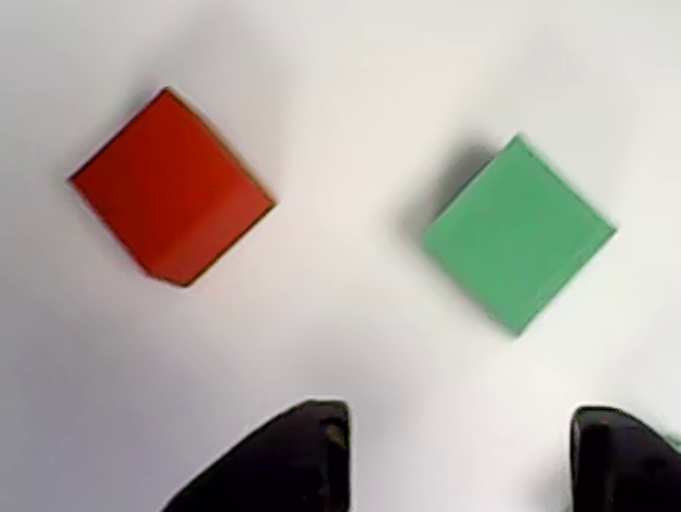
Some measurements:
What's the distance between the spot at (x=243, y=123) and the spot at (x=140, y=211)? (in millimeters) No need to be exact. Just about 29 millimetres.
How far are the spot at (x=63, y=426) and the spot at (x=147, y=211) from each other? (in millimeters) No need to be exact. About 46 millimetres, straight-line.
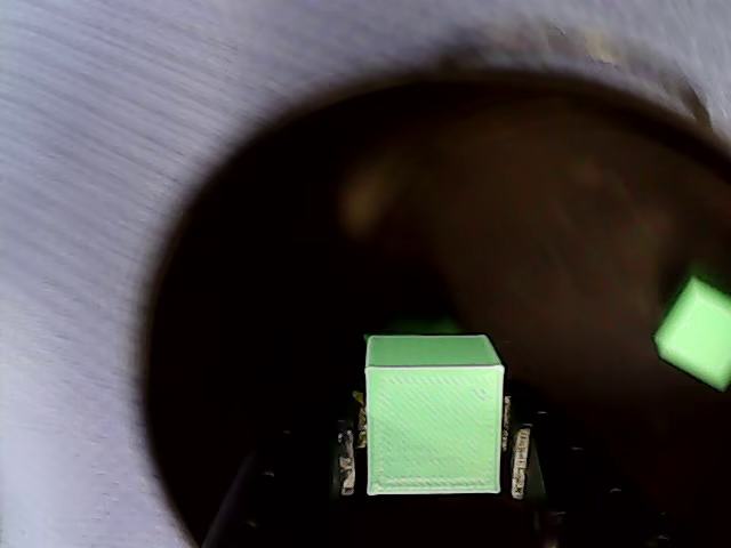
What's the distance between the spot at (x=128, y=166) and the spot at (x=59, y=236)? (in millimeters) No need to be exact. Just about 45 millimetres.
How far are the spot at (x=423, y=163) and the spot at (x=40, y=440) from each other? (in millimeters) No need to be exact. About 210 millimetres, straight-line.
